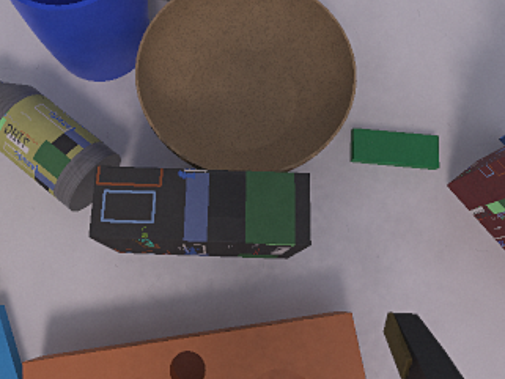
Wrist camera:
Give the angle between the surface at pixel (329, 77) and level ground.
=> Approx. 53°.
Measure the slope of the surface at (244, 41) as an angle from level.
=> Approx. 31°.
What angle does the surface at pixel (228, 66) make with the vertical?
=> Approx. 90°.
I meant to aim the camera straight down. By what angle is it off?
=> Approx. 14°.
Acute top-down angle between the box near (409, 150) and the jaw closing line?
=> Approx. 7°.
